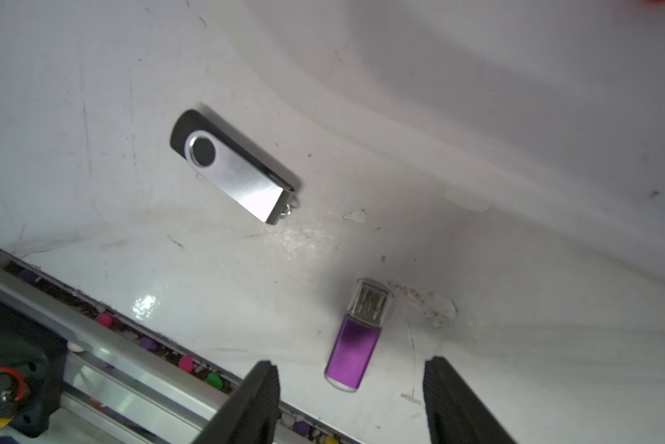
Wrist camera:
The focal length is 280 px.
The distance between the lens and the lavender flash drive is 4.8 inches.
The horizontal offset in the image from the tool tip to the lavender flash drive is 0.2 inches right.
